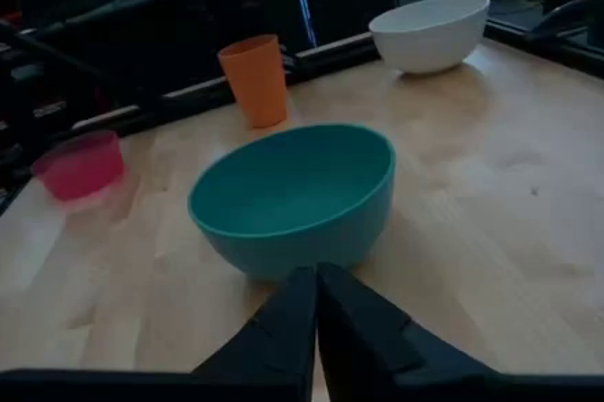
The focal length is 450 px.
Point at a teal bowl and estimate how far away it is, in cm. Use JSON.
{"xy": [289, 200], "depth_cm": 36.1}
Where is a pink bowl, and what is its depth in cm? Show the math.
Position in the image: (76, 170)
Endpoints: (45, 184), (119, 147)
Size in pixels = sqrt((119 - 45)^2 + (184 - 147)^2) = 83 px
Physical size: about 10.0 cm
Depth = focal length * physical size / size in pixels = 450 * 10.0 / 83 = 54.2 cm
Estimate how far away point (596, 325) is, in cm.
22.9
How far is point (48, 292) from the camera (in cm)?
39.5
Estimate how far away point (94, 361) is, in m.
0.306
